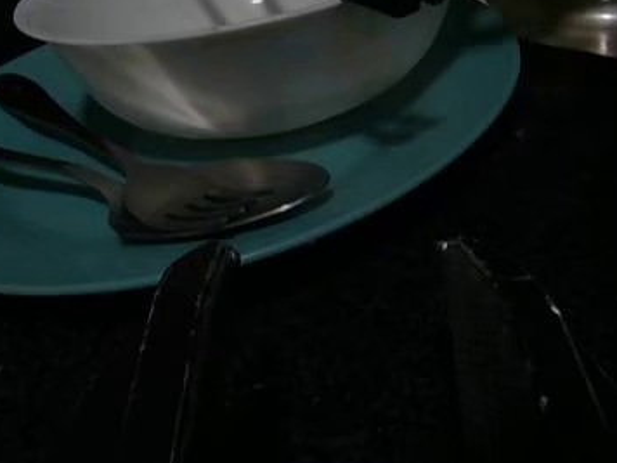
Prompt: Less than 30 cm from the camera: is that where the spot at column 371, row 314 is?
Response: yes

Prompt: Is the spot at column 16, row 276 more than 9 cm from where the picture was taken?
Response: yes

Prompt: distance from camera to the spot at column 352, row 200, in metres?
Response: 0.168

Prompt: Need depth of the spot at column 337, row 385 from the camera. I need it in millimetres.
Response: 146

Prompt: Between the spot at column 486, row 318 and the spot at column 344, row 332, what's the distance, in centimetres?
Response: 6.8

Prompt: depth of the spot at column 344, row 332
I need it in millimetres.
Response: 158

